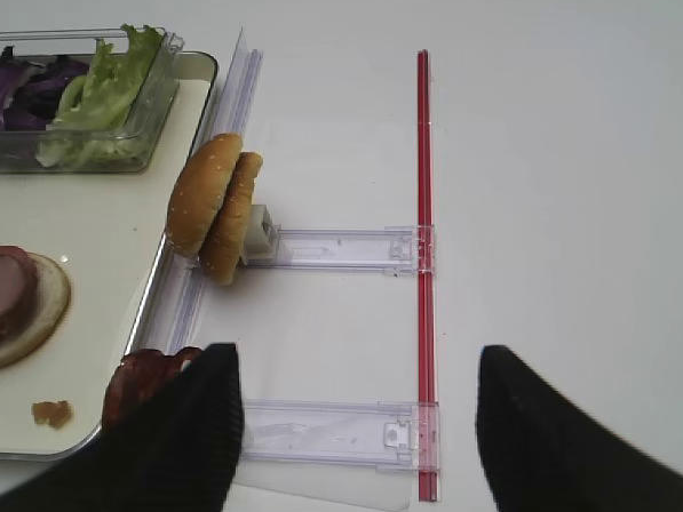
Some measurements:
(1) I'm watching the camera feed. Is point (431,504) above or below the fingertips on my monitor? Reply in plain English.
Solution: In the 2D image, point (431,504) is below the fingertips.
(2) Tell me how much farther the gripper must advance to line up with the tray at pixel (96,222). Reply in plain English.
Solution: Estimated 309 millimeters.
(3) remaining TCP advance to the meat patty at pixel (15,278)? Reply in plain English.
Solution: 232 millimeters ahead.
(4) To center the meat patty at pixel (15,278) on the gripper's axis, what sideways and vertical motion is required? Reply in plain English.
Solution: Shift 222 millimeters left and 88 millimeters down.
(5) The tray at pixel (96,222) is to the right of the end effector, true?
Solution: nope
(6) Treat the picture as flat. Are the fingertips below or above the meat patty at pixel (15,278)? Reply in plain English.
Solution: In the picture, the fingertips are below the meat patty at pixel (15,278).
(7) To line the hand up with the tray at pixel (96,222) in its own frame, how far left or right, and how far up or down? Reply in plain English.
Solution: Move 201 millimeters left and 78 millimeters down.
